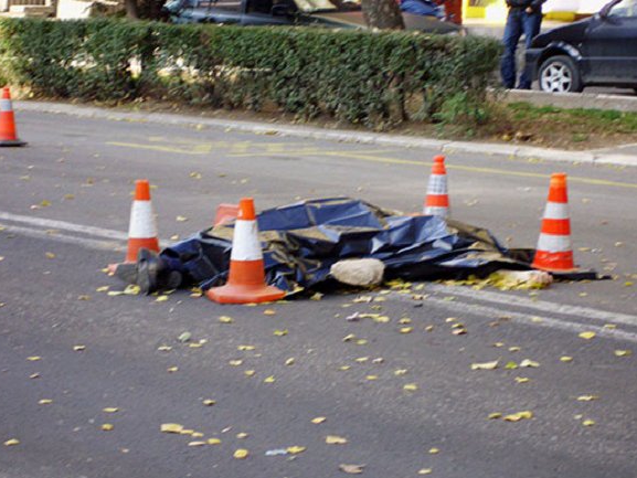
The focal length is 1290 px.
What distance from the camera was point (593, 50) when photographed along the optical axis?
19.4 metres

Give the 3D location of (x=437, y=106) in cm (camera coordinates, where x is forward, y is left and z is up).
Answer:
(1700, -157, 175)

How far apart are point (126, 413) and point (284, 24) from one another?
1728 centimetres

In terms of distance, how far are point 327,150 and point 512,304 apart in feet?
26.9

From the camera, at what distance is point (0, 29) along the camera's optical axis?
2156cm

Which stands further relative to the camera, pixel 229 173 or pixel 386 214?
pixel 229 173

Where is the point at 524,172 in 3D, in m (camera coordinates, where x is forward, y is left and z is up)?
(13.91, -2.23, 0.72)

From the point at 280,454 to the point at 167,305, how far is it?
8.54 feet

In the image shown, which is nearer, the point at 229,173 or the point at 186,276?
the point at 186,276

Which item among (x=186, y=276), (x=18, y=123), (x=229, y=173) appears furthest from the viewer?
(x=18, y=123)

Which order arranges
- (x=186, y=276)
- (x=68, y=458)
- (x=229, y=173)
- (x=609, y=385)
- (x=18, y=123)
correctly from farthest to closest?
1. (x=18, y=123)
2. (x=229, y=173)
3. (x=186, y=276)
4. (x=609, y=385)
5. (x=68, y=458)

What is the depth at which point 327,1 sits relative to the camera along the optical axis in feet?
77.9

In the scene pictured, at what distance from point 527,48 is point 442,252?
1285cm

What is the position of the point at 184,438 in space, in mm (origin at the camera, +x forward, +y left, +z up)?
(5331, 554, -829)

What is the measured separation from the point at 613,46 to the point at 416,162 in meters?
6.06

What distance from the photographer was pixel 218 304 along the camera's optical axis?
7.62m

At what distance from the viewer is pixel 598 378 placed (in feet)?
20.4

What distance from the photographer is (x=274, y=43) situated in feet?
59.7

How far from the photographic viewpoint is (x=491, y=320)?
7255mm

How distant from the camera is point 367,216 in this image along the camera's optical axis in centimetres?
846

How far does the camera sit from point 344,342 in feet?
22.4

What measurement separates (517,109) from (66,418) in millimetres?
13365

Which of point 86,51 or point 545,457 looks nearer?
point 545,457
